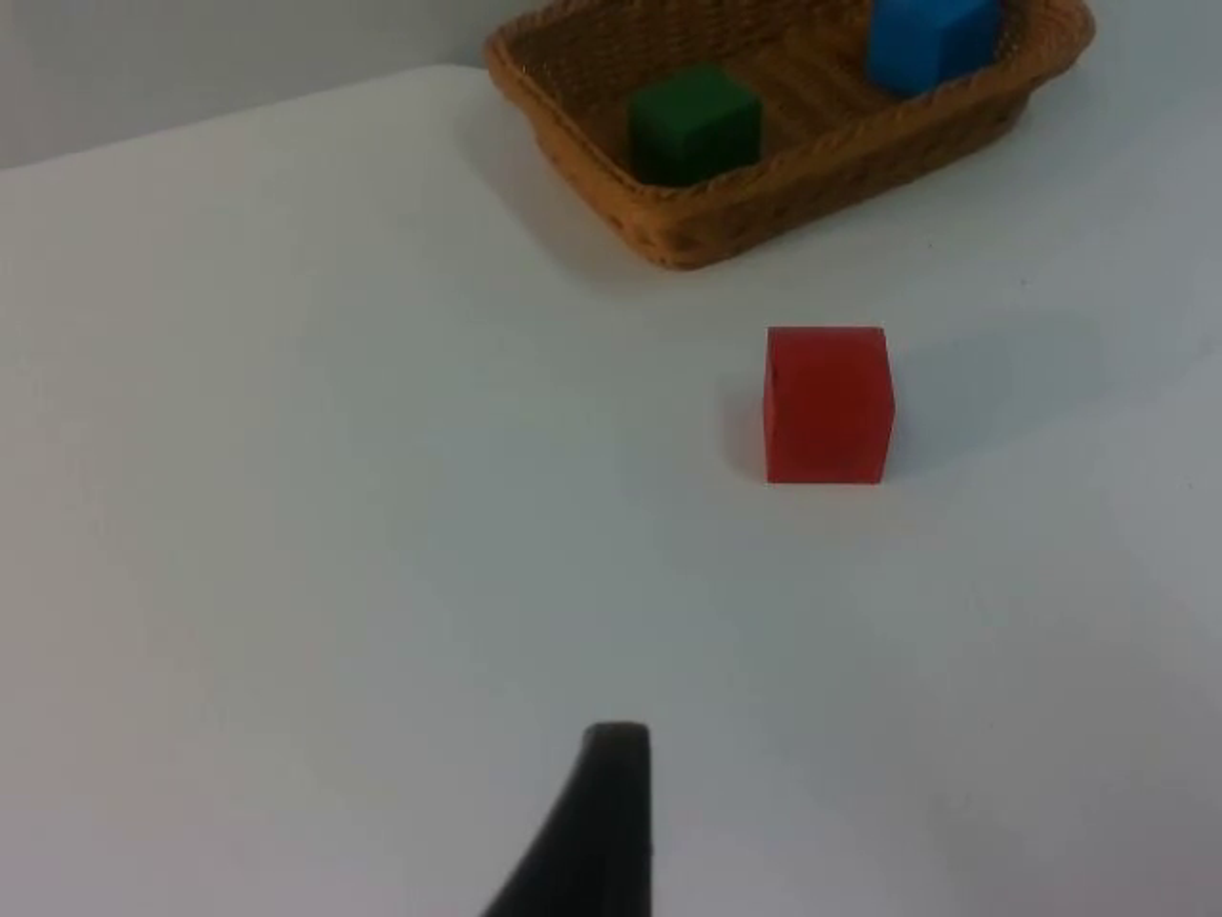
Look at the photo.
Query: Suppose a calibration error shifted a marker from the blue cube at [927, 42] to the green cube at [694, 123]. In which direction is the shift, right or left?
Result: left
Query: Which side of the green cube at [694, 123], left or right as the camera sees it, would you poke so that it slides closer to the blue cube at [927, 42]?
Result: left
